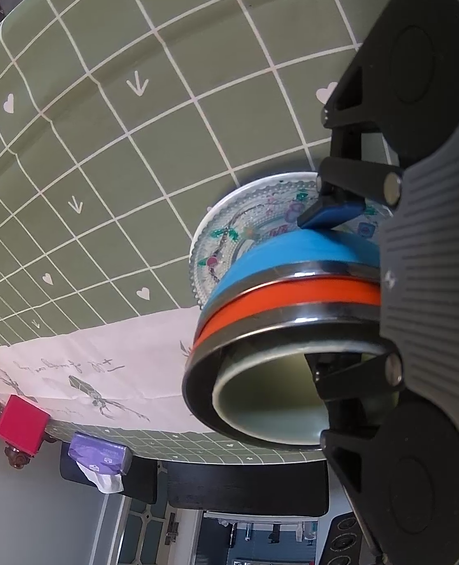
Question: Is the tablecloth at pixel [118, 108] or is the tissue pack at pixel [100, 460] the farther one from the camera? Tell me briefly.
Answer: The tissue pack is deeper.

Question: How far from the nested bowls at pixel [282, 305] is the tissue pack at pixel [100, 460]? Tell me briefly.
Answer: It's about 77.6 cm.

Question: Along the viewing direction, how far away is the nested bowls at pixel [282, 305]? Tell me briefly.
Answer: It's roughly 10.3 cm from the lens.

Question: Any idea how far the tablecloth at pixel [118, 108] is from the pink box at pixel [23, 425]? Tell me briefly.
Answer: It's about 75.9 cm.

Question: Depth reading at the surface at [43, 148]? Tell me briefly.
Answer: Roughly 17.7 cm from the viewpoint.

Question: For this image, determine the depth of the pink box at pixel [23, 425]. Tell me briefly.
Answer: The depth is 57.4 cm.

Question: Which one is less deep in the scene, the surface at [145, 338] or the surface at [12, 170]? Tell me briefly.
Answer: The surface at [12, 170], by the look of it.

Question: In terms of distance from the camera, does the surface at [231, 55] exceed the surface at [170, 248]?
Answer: no

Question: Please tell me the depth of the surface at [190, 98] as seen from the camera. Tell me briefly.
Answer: The surface at [190, 98] sits about 15.1 cm away.

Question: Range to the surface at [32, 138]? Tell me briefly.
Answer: Its depth is about 17.2 cm.

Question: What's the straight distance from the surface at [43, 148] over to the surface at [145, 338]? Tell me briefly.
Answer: I'd say 21.3 cm.

